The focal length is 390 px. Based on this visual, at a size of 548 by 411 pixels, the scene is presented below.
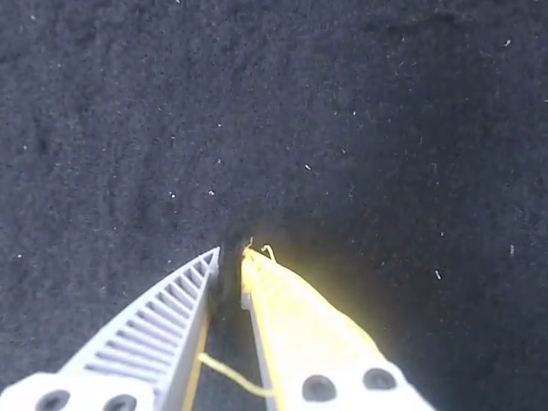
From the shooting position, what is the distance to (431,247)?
0.14m

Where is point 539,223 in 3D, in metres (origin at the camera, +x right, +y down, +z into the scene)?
(0.097, 0.008, 0.137)

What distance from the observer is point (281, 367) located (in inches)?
3.20

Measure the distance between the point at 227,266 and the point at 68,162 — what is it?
0.221ft

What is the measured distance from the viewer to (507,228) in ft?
0.45

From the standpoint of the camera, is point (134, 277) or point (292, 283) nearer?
point (292, 283)

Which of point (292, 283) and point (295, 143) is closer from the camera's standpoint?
point (292, 283)

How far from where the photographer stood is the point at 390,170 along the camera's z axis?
0.14 meters

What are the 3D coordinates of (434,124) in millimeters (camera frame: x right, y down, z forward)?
(61, -27, 140)

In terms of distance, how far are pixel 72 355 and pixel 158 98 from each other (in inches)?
3.68

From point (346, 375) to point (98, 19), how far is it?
0.14 meters

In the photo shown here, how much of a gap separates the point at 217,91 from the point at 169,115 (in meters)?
0.02

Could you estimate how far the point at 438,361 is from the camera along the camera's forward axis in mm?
132

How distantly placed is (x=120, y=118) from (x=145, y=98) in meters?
0.01

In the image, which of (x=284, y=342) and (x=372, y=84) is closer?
(x=284, y=342)

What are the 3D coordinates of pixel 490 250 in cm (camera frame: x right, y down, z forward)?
(7.8, 1.7, 13.6)

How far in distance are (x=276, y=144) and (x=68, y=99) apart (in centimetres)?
7.7

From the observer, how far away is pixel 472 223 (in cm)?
13.7

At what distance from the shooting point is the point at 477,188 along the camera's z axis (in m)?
0.14

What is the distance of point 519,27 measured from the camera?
144mm

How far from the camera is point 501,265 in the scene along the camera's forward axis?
0.14 m
